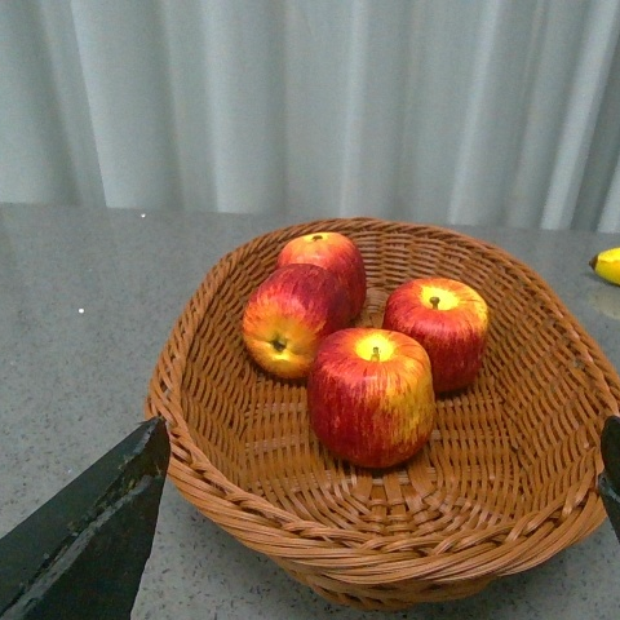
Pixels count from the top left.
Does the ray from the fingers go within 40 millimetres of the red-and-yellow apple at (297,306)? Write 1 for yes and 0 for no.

0

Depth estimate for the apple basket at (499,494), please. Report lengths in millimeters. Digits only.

261

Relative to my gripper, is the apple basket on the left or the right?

right

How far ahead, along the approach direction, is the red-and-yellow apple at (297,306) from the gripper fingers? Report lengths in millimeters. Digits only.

193

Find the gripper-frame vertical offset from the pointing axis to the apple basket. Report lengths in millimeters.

down 139

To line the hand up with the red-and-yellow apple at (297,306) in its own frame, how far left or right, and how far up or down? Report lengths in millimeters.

left 28 and down 79

